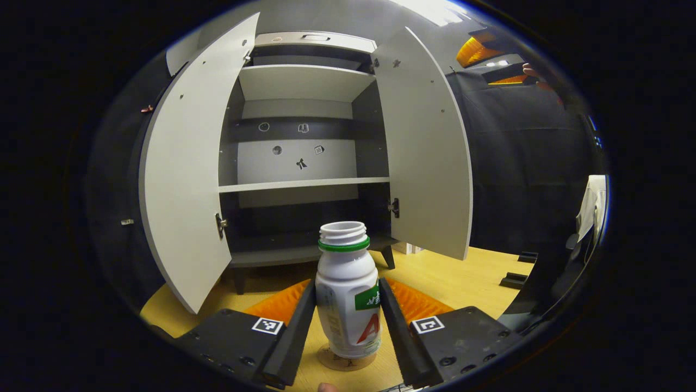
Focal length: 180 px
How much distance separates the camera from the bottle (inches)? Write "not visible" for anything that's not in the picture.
Around 4.4 inches.

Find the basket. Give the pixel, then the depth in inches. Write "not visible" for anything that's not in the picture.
not visible

